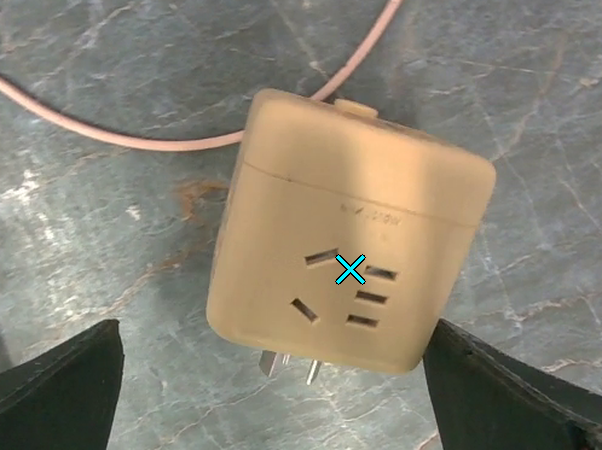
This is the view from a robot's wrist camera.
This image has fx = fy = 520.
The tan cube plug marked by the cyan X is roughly 58 millimeters across.
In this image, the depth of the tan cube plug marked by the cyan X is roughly 122 millimeters.
